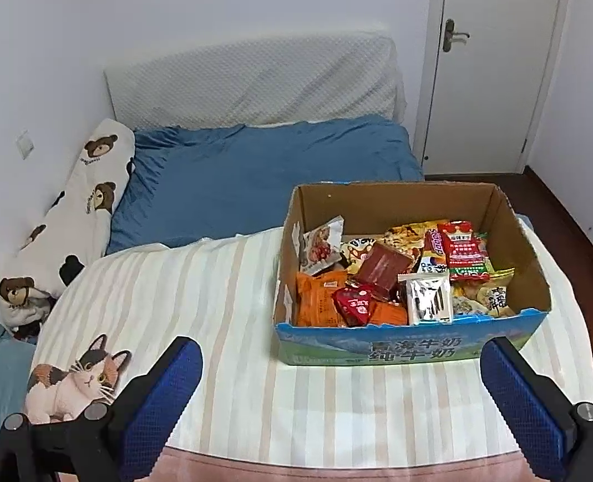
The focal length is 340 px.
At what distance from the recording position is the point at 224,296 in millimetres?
498

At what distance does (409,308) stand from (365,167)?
34.77 inches

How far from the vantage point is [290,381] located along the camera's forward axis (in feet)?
1.303

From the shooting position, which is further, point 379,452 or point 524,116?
point 524,116

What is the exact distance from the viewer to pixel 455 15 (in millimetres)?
1225

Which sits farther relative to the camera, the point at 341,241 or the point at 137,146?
the point at 137,146

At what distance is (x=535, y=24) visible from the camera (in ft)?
3.887

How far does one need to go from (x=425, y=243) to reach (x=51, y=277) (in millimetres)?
945

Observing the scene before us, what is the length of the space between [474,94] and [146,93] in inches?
65.22

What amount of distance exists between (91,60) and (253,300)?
1.467 metres

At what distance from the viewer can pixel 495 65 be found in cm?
139.4

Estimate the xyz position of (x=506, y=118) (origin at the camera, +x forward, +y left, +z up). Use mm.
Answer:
(1618, -1180, 710)

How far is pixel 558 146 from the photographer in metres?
1.494

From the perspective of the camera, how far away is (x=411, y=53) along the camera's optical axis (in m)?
1.395

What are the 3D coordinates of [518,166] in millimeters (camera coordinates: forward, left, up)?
(1860, -1421, 490)

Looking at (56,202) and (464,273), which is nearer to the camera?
(464,273)

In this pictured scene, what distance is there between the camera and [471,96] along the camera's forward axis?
153.2 cm

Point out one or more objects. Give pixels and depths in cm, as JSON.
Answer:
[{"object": "red heart-shaped pack", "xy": [353, 304], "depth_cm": 40.1}, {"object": "silver sachet", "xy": [427, 298], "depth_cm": 40.1}, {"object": "brown pack", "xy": [385, 262], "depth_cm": 45.0}, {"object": "cat cushion", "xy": [71, 381], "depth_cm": 39.9}, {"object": "bed", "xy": [238, 306], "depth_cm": 48.8}, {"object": "blue duvet", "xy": [259, 178], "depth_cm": 124.5}]
